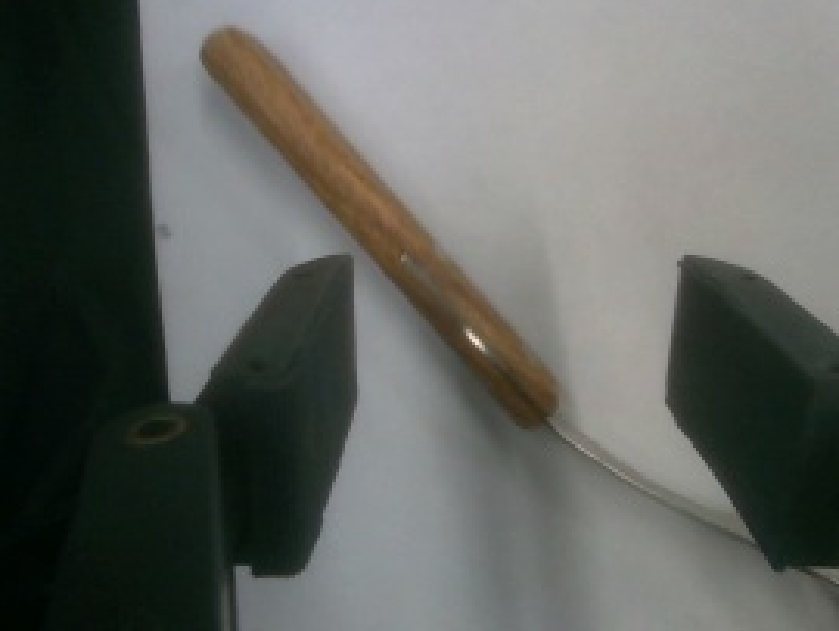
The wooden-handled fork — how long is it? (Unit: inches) Around 4.0 inches.
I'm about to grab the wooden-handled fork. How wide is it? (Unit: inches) Around 0.4 inches.
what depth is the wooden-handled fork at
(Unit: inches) Around 5.3 inches.
